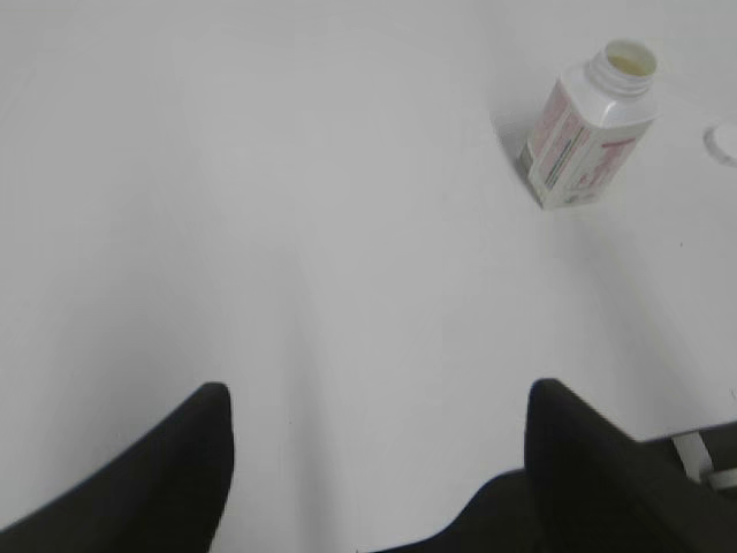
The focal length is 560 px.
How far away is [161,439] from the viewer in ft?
0.303

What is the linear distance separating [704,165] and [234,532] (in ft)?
1.324

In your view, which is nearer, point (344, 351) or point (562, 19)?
point (344, 351)

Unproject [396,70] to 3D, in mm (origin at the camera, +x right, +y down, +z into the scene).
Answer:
(23, -154, 469)

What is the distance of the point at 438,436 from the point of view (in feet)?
1.037

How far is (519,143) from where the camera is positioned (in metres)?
0.431

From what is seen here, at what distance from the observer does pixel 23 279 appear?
1.173 feet

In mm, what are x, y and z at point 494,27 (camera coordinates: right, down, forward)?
(110, -202, 500)

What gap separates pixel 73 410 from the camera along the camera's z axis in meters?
0.316

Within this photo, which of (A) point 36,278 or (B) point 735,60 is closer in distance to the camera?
(A) point 36,278

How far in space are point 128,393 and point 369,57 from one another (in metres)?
0.319

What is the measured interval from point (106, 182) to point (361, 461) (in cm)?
25.9

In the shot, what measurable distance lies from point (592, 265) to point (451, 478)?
172 mm

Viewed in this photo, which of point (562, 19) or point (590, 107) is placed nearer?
point (590, 107)

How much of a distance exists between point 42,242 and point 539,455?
362mm

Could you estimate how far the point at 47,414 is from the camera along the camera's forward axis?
31.5 centimetres

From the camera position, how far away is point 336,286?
366mm

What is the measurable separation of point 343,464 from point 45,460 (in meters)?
0.157

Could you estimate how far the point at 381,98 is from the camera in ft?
1.485

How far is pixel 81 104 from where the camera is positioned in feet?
1.426

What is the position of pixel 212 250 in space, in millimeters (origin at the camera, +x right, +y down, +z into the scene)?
(-103, -5, 376)
